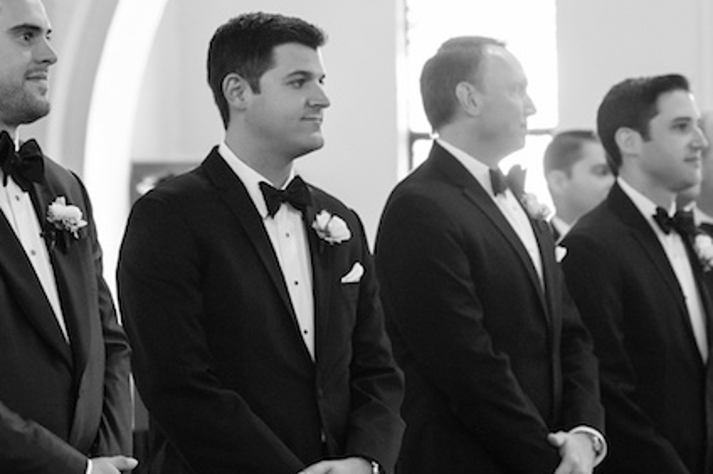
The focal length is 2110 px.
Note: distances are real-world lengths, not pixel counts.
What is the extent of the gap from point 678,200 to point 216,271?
2.04 metres

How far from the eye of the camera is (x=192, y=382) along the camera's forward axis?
12.6 ft

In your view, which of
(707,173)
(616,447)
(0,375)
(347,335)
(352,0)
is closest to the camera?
(0,375)

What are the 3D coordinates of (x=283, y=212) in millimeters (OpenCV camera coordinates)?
(-142, -47, 4088)

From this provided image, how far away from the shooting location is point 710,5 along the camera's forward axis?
9542mm

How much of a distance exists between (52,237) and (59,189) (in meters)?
0.13

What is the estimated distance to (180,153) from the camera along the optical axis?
33.4 feet

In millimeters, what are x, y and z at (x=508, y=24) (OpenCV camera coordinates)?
(713, -998, 9941)

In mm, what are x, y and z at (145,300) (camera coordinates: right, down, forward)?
(-393, 118, 3917)

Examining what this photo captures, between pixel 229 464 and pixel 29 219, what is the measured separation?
61cm

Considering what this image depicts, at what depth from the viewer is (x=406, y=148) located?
1002 centimetres

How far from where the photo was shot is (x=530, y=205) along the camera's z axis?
4710mm

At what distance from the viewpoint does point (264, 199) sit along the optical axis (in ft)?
13.2

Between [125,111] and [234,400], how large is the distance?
162 inches

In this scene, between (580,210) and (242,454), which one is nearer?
(242,454)

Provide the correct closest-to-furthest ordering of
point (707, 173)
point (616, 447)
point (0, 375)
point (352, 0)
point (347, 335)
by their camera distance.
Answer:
point (0, 375) → point (347, 335) → point (616, 447) → point (707, 173) → point (352, 0)

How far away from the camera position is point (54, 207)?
3526mm

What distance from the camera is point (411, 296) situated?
14.6 feet

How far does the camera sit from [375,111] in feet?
32.5

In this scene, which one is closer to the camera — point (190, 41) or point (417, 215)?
point (417, 215)

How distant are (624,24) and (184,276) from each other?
604 cm

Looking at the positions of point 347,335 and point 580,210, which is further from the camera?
point 580,210

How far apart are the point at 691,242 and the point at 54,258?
2.16 metres
